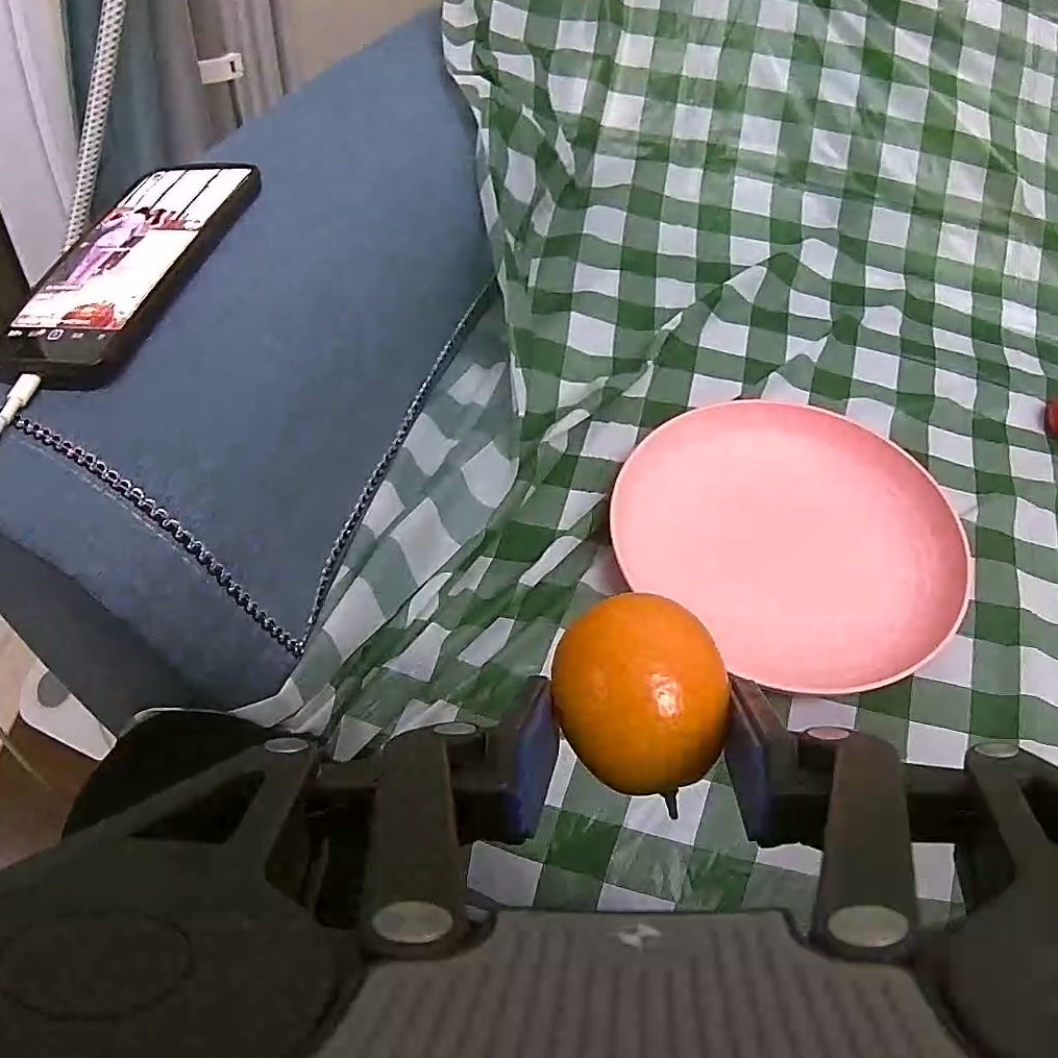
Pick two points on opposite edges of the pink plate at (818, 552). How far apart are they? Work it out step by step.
True size ≈ 19.6 cm
Edges: (658, 428), (931, 656)
Apparent size = sqrt((931 - 658)^2 + (656 - 428)^2) = 356 px
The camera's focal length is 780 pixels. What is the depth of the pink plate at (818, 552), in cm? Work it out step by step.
Depth = focal length * true size / apparent size = 780 * 19.6 / 356 = 42.9 cm
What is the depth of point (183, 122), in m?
0.675
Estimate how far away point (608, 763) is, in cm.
12.8
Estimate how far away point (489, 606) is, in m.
0.373
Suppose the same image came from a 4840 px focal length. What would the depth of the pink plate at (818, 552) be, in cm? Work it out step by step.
Depth = focal length * true size / apparent size = 4840 * 19.6 / 356 = 266.5 cm
